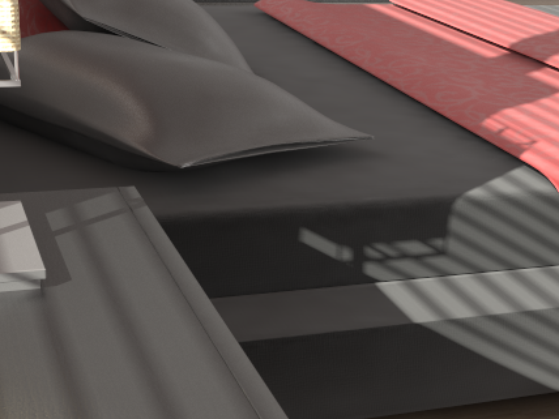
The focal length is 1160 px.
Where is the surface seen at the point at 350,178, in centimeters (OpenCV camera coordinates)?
(11, -5, 180)

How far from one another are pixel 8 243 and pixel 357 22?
2.04m

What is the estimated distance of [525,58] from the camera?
2673mm

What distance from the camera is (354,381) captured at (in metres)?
1.56

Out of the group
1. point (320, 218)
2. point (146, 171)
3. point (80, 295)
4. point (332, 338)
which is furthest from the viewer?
point (146, 171)

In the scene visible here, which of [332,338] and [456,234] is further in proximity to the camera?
[456,234]

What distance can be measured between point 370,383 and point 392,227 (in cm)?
25

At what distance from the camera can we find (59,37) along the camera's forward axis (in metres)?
2.01

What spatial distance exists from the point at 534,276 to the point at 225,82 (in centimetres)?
56

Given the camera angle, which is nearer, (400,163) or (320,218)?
(320,218)

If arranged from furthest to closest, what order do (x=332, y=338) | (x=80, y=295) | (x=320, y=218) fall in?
1. (x=320, y=218)
2. (x=332, y=338)
3. (x=80, y=295)

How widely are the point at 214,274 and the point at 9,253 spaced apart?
59 centimetres

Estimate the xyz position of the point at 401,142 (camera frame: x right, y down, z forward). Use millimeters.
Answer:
(213, -116, 2012)

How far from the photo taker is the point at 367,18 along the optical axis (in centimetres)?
312

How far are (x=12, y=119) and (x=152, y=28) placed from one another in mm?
341

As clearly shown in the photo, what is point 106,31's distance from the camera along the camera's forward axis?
215cm

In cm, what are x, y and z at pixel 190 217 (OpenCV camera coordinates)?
(-12, 1, 161)

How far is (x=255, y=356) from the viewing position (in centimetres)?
151

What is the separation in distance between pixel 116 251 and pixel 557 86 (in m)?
1.47

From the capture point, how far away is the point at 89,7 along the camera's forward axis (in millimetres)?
2144

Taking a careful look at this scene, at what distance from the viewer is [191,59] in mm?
1885

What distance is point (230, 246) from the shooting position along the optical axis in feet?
5.36

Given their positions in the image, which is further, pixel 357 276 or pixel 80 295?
pixel 357 276
